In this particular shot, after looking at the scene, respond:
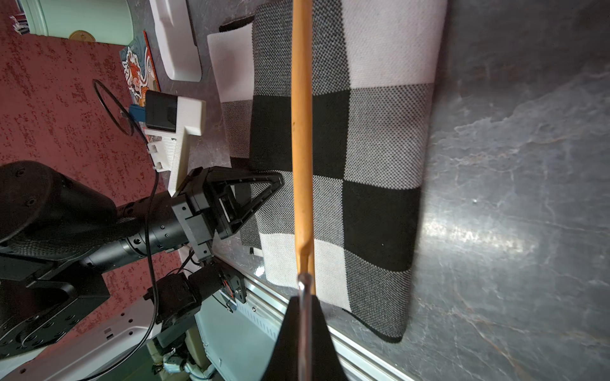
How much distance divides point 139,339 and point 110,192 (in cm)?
40.5

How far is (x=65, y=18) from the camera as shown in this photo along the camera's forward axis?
39.8 centimetres

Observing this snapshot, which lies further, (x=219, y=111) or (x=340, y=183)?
(x=219, y=111)

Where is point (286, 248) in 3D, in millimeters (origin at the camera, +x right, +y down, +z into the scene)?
(-20, 75, 278)

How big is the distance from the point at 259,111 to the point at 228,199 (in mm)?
101

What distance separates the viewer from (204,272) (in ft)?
1.59

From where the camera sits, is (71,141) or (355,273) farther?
(71,141)

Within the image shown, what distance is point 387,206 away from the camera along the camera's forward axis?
0.18m

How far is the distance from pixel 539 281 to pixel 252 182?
9.60 inches

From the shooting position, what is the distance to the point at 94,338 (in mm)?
342

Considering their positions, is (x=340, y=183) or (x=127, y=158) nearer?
(x=340, y=183)

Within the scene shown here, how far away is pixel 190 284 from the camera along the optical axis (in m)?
0.46

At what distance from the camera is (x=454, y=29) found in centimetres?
14.2

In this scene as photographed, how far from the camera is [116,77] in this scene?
573mm

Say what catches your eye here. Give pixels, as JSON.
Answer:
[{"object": "wooden bar", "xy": [301, 132]}]

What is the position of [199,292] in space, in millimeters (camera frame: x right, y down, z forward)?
(-219, 212, 459)

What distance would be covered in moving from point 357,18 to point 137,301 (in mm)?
538

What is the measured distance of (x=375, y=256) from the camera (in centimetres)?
19.9
